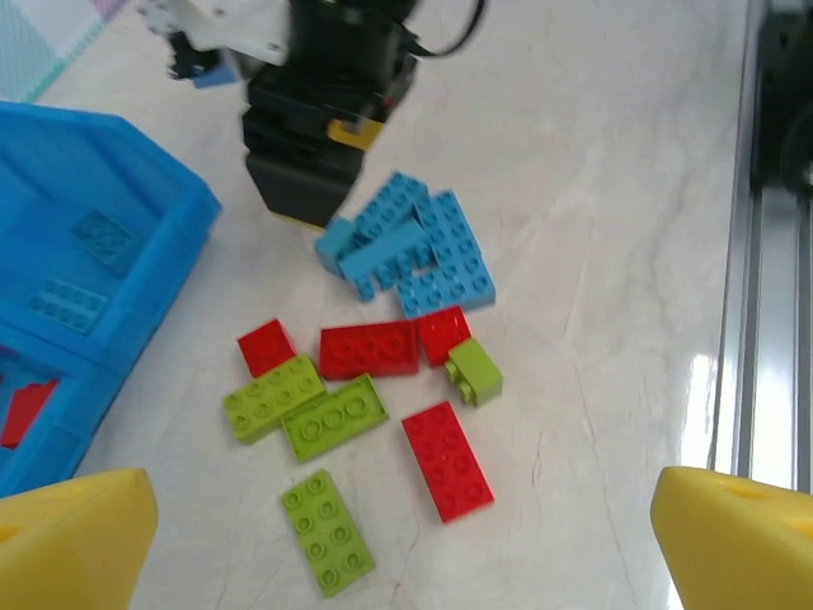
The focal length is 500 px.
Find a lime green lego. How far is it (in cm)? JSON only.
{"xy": [337, 553], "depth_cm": 28.2}
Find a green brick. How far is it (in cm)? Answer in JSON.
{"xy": [334, 418], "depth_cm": 32.2}
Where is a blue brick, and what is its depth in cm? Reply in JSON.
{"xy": [394, 203], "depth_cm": 38.3}
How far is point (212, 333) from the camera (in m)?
0.38
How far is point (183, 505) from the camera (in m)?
0.32
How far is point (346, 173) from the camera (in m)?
0.26
